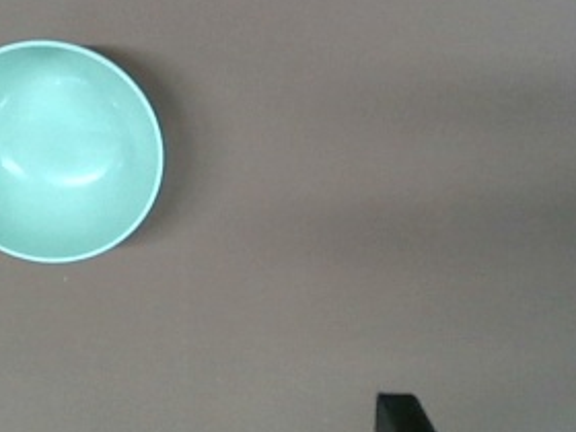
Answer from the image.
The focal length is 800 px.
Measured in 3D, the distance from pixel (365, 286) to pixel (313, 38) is 17 cm.
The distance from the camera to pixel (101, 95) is 49 cm.
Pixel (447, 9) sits 49 cm from the camera.
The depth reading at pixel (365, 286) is 56 cm.
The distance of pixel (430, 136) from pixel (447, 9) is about 8 cm.
